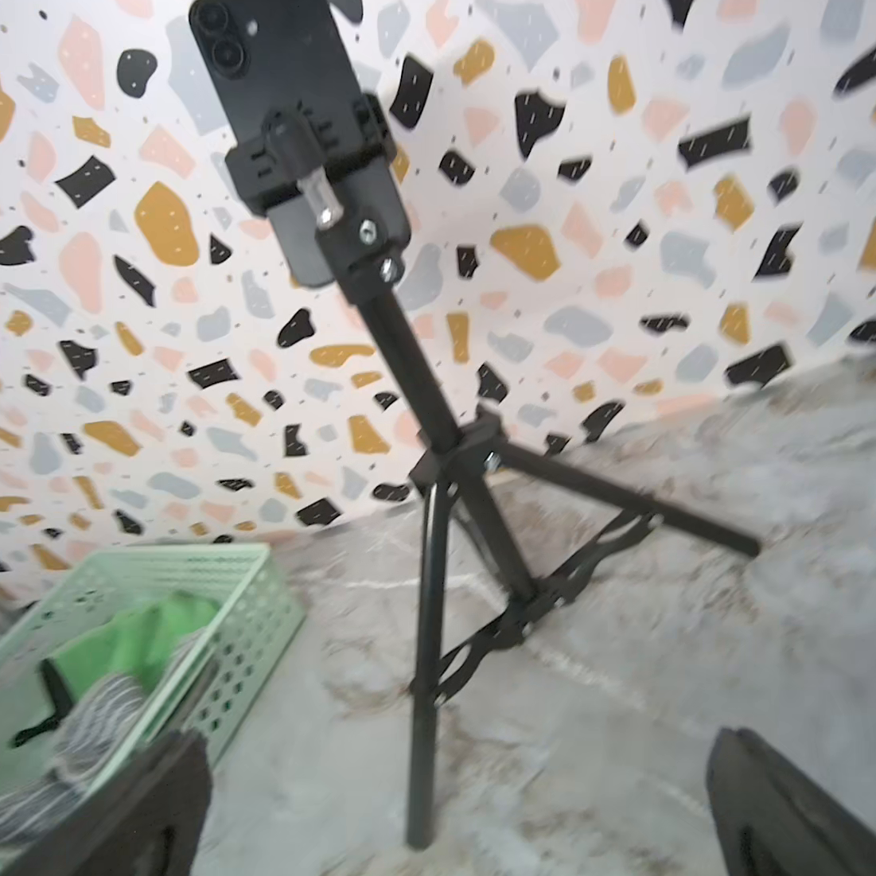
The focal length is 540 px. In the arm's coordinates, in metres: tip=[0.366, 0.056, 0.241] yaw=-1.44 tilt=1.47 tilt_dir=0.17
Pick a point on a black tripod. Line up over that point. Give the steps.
Black tripod: pixel (427, 555)
Going straight down, the gripper lands: below the picture
Offset right in the picture ≈ -0.070 m
Offset up in the picture ≈ 0.177 m
Picture right, in the arm's axes = (cos(yaw), sin(yaw)) = (cos(-1.44), sin(-1.44)) = (0.130, -0.991)
Picture up, in the arm's axes = (-sin(yaw), cos(yaw)) = (0.991, 0.130)
Move = offset right * picture right + offset up * picture up = -0.070 * (0.130, -0.991) + 0.177 * (0.991, 0.130) = (0.166, 0.092) m
Goal = tip + move = (0.366, 0.056) + (0.166, 0.092) = (0.532, 0.148) m
Distance to move = sqrt(0.166^2 + 0.092^2) = 0.190 m
Lined up to begin with (within 0.02 m)? 0.190 >= 0.02, so no
